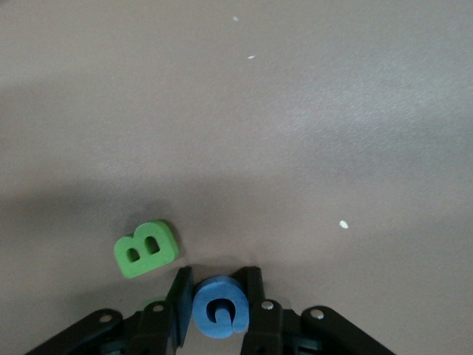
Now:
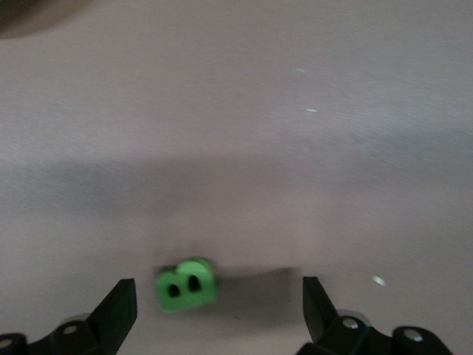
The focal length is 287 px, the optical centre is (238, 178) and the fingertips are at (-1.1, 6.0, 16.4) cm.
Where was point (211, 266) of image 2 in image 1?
[169, 227]
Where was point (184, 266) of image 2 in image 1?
[142, 228]
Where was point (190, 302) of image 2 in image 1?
[150, 264]
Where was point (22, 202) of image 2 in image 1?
out of view
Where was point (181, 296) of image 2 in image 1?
[140, 259]
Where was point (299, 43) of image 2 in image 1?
out of view
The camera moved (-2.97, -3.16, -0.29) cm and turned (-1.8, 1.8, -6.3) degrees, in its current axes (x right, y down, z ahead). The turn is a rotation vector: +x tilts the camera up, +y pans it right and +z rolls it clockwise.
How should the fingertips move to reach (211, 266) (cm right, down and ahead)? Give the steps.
Match in image 1: (169, 227)
Lens distortion: small
With the camera's turn undone = (169, 227) rotated by (1.8, -1.8, 6.3) degrees = (155, 210)
Shift in x = 155 − 211 = -56 px
Pixels from centre = 155 − 238 = -83 px
Depth = (focal length × move right − pixels from centre × move ahead) / shift = (287 × (-2.97) − (-83) × (-0.29)) / (-56) = (-852.39 − 24.07) / (-56) = -876.46 / (-56) = 15.7 cm
Right of the camera = (x − centre x) × depth / focal length = (211 − 238) × 15.7 / 287 = -1.5 cm
Down from the camera = (y − centre y) × depth / focal length = (266 − 178) × 15.7 / 287 = 4.8 cm
Offset = (right, down, depth) − fingertips = (-1.5, 4.8, 15.7) − (-1.1, 6.0, 16.4) = (-0.4, -1.2, -0.7) cm
Would closing now pinch that exact spot? maybe
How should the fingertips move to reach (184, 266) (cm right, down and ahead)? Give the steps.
Match in image 1: (142, 228)
Lens distortion: small
With the camera's turn undone = (142, 228) rotated by (1.8, -1.8, 6.3) degrees = (128, 208)
Shift in y = 208 − 266 = -58 px
Pixels from centre = 208 − 178 = 30 px
Depth = (focal length × move down − pixels from centre × move ahead) / shift = (287 × (-3.16) − 30 × (-0.29)) / (-58) = (-906.92 − (-8.7)) / (-58) = -898.22 / (-58) = 15.5 cm
Right of the camera = (x − centre x) × depth / focal length = (184 − 238) × 15.5 / 287 = -2.9 cm
Down from the camera = (y − centre y) × depth / focal length = (266 − 178) × 15.5 / 287 = 4.8 cm
Offset = (right, down, depth) − fingertips = (-2.9, 4.8, 15.5) − (-1.1, 6.0, 16.4) = (-1.8, -1.2, -0.9) cm
Would closing now pinch that exact spot? maybe
